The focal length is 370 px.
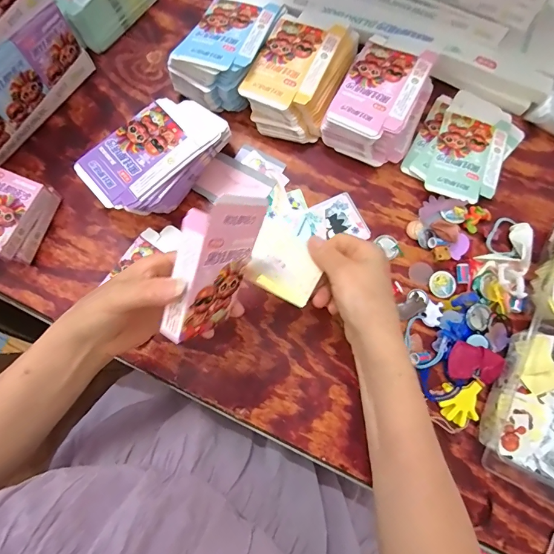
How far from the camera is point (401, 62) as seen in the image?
0.439 meters

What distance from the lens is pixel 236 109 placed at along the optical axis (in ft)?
1.579

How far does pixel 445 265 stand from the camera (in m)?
0.437

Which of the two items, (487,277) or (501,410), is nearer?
(501,410)

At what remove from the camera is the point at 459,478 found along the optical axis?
0.389 m

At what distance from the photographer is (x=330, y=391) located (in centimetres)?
40.6

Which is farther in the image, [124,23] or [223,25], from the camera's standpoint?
[124,23]

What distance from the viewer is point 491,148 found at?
46.4cm

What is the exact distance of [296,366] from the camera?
0.412m

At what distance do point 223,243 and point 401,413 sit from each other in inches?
7.46

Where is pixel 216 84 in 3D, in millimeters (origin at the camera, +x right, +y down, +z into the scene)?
(-73, -232, 442)

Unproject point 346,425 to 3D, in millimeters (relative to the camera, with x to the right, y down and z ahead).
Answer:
(75, 161, 398)

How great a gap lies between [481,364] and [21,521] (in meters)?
0.407

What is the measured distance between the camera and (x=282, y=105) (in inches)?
17.06

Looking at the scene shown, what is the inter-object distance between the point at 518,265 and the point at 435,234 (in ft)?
0.322

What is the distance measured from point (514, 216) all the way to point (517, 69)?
0.616ft

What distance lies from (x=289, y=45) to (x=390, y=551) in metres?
0.523

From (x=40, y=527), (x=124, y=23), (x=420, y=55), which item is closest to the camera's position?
(x=40, y=527)

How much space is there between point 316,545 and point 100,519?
0.233 metres

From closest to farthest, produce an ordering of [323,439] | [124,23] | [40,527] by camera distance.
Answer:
1. [40,527]
2. [323,439]
3. [124,23]

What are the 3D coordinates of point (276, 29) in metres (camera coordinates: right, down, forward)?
(0.000, -0.305, 0.454)

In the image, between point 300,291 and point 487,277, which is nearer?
point 300,291

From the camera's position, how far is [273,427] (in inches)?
15.58
